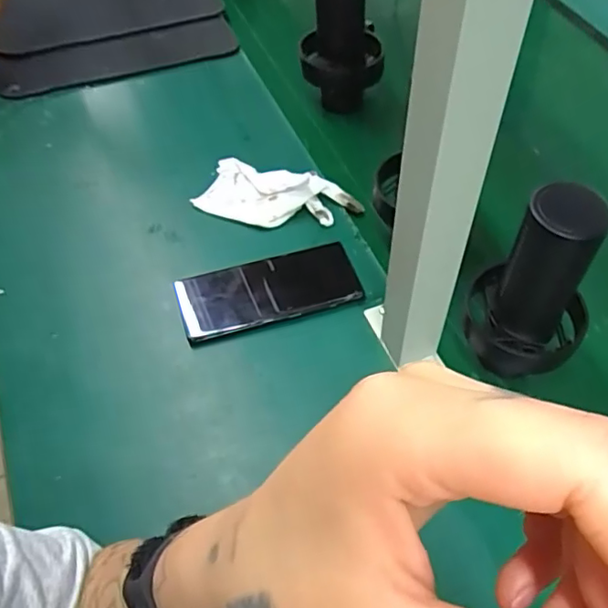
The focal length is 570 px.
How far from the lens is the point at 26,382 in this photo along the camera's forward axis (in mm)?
482

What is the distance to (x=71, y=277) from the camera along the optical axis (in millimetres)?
552

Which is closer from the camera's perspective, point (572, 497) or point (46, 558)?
point (572, 497)

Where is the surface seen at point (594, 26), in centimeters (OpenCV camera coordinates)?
(43.0, -40.4, 82.2)

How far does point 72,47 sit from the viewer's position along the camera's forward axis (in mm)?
768

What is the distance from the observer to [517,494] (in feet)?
0.31

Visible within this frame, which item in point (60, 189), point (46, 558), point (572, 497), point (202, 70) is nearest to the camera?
point (572, 497)

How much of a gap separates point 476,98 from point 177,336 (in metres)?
0.32

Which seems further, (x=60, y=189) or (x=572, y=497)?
(x=60, y=189)

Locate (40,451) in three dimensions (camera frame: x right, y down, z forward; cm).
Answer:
(-19.0, 11.1, 43.5)

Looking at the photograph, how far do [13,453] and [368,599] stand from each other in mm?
396

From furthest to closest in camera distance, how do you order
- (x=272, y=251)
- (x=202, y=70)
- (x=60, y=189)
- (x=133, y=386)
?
(x=202, y=70)
(x=60, y=189)
(x=272, y=251)
(x=133, y=386)

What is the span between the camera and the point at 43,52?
2.483 ft

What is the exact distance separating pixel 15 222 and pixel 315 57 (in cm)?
38.3

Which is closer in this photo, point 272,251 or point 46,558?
point 46,558

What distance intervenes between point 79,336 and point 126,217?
0.14 m

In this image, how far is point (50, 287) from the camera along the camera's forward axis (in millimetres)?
547

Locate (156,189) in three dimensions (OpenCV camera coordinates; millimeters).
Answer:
(-147, -114, 622)

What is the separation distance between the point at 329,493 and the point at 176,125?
63.2 cm

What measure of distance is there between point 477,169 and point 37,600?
312 mm

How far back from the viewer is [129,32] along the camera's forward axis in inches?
30.79

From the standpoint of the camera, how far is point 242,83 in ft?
2.36

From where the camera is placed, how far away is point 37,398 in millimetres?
470
